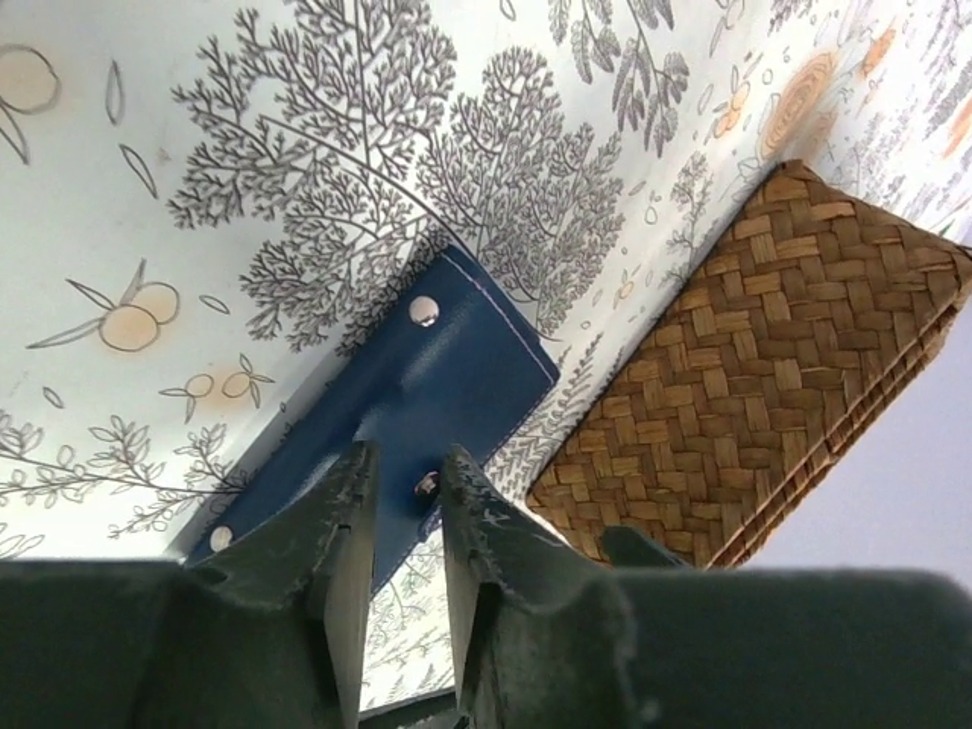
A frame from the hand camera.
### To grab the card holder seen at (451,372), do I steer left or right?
Right.

